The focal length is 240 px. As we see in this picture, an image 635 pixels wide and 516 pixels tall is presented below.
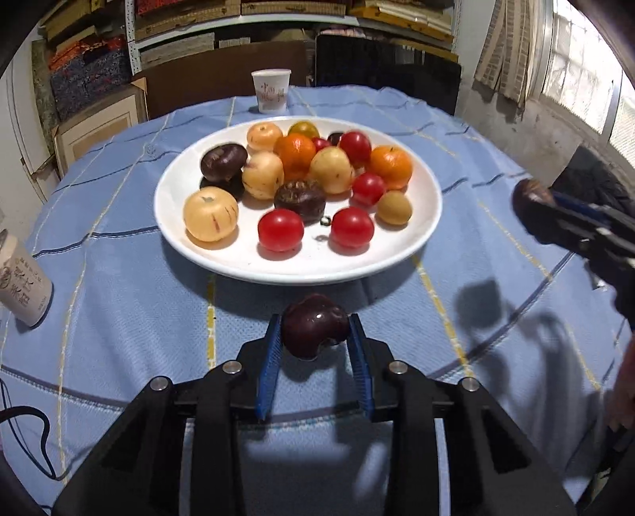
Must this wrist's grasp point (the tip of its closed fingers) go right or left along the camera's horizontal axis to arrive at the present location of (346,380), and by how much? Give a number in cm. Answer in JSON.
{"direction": "right", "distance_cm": 1.9}

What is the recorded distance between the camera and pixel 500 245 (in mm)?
202

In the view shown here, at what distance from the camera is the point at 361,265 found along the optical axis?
0.165 meters

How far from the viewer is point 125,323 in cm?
13.5

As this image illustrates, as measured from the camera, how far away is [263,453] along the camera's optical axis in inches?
3.88

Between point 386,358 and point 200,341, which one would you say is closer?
point 386,358

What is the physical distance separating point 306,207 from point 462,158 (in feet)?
1.003

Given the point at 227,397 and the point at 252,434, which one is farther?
the point at 252,434

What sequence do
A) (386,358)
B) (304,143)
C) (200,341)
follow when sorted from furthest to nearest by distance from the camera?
(304,143) → (200,341) → (386,358)

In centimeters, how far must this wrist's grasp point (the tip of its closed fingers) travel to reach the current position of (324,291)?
3.7

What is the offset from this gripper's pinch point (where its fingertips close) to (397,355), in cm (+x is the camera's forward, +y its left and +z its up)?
(0.7, -5.2, -2.3)

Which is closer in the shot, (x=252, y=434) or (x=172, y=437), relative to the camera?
(x=172, y=437)

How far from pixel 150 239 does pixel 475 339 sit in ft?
0.921

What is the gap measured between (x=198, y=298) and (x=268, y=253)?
0.059 meters

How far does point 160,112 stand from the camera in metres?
0.864

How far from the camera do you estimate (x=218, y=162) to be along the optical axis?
0.174 meters

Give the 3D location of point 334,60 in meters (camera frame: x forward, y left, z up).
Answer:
(0.900, -0.101, 0.994)

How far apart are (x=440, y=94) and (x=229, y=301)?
1712 mm

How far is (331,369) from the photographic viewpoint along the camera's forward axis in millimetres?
132

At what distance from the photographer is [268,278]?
0.123 m

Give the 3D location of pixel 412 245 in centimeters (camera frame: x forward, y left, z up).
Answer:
(14.4, -6.2, 1.0)

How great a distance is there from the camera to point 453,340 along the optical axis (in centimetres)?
14.2

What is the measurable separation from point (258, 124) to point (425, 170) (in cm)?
19.6

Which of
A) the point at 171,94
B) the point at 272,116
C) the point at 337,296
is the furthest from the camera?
the point at 171,94

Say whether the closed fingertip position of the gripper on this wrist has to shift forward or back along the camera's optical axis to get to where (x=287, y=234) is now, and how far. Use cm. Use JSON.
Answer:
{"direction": "forward", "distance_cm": 2.6}

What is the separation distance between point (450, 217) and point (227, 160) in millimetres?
218

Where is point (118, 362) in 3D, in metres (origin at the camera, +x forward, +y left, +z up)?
(0.116, 0.133, -0.069)
